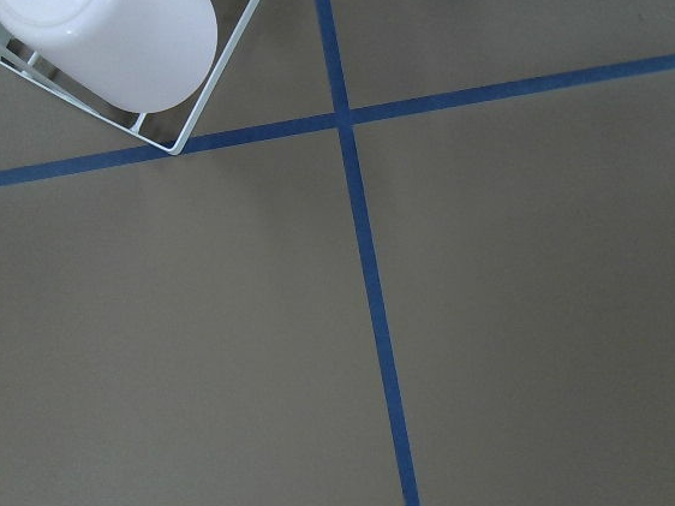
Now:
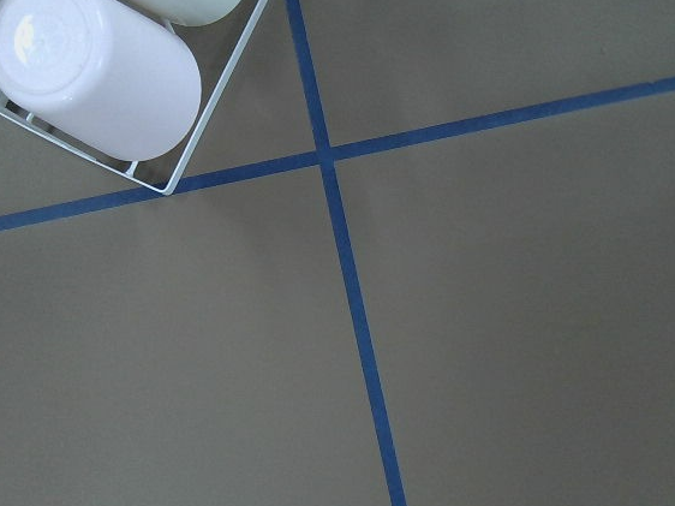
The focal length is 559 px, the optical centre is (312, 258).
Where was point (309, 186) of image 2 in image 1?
[325, 151]
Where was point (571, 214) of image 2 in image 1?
[600, 189]
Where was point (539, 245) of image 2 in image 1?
[565, 221]
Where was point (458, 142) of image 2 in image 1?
[485, 109]
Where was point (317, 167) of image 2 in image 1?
[335, 131]
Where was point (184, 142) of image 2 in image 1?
[195, 96]
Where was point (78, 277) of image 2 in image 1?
[78, 238]
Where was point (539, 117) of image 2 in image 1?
[572, 85]
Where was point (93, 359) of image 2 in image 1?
[92, 326]
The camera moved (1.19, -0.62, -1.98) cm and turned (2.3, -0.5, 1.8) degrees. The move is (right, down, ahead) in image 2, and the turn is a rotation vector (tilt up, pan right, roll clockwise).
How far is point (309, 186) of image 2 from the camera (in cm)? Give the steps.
In image 1: (325, 151)
Lens distortion: small
With the camera's turn undone = (325, 151) rotated by (-2.3, 0.5, -1.8) degrees = (327, 174)
Shift in x = 327 - 309 = 18 px
Pixels from centre = 327 - 312 = 15 px
Depth = (focal length * move right - pixels from centre * move ahead) / shift = (559 * 1.19 - 15 * (-1.98)) / 18 = (665.21 - (-29.7)) / 18 = 694.91 / 18 = 38.6 cm
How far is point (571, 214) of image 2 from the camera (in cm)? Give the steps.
In image 1: (600, 189)
Lens distortion: small
With the camera's turn undone = (600, 189) rotated by (-2.3, 0.5, -1.8) degrees = (603, 202)
Shift in x = 603 - 571 = 32 px
Pixels from centre = 603 - 312 = 291 px
Depth = (focal length * move right - pixels from centre * move ahead) / shift = (559 * 1.19 - 291 * (-1.98)) / 32 = (665.21 - (-576.18)) / 32 = 1241.39 / 32 = 38.8 cm
